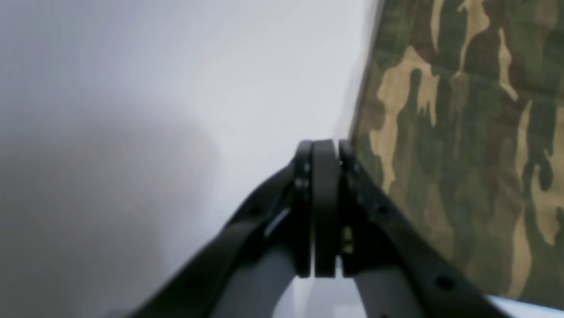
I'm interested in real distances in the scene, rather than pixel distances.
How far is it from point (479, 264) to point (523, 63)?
0.364 feet

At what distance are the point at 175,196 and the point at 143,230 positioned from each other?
22 mm

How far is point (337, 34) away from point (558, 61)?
0.12 metres

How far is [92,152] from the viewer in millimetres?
167

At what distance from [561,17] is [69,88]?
26.4cm

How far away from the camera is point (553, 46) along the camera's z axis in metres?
0.16

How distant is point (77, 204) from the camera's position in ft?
0.54

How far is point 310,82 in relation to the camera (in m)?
0.17

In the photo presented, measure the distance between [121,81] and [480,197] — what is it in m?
0.19

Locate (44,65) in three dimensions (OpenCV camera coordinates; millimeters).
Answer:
(-117, -46, 178)

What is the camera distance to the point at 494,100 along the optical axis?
15.9cm

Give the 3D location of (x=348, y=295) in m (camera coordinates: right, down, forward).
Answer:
(0.031, 0.065, 0.145)

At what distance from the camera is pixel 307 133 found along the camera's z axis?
160 mm

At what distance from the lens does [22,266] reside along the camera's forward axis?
0.16 meters

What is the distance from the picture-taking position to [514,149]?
153mm

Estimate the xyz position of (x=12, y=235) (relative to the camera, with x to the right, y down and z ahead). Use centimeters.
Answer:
(-12.6, 3.6, 16.4)

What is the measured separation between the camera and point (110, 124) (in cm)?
16.9
